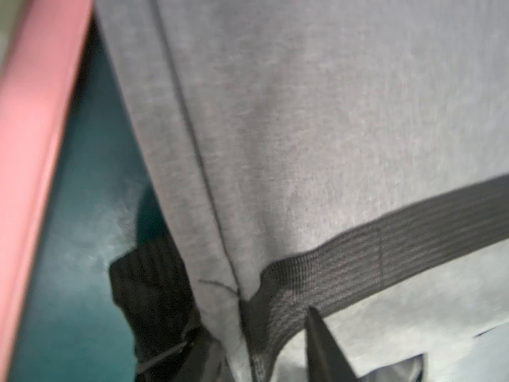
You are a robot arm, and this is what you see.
**Question:** what sideways move puts the gripper in line with the broad black strap at pixel (472,217)? [centimetres]
**Answer:** Roughly 11.0 cm to the right.

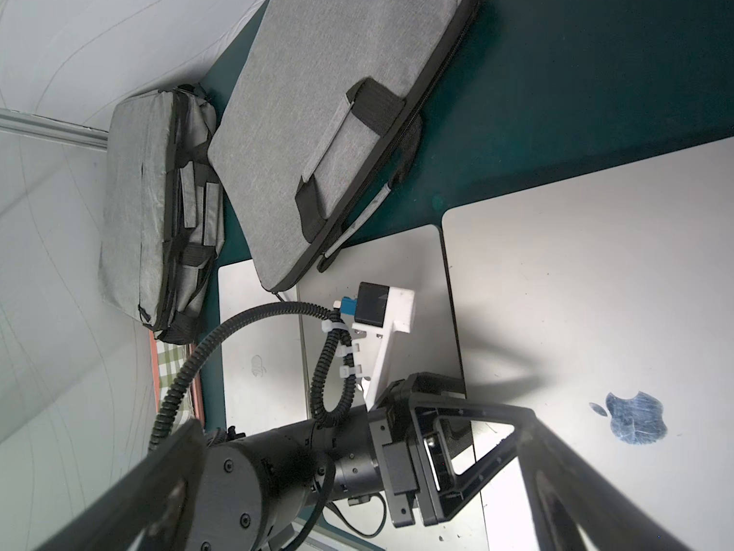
**Question:** what sideways move puts the gripper in line with the grey bag at pixel (361,34)? [centimetres]
**Answer:** Roughly 0.5 cm to the right.

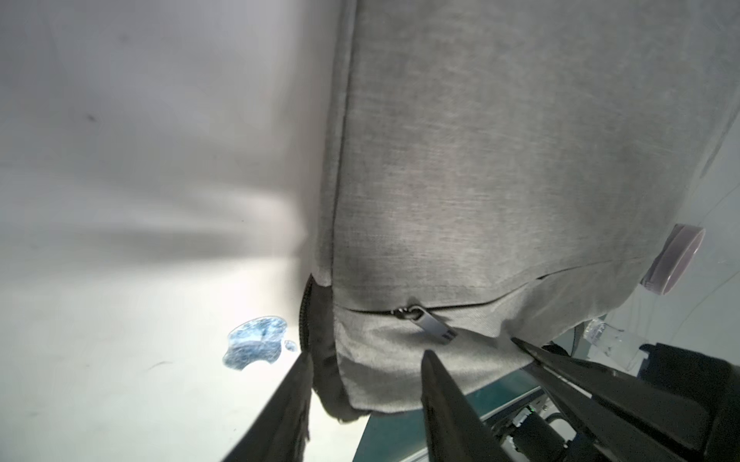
**Question:** what sideways move puts the gripper in line with the bag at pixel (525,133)? [centimetres]
**Answer:** Roughly 6.5 cm to the right.

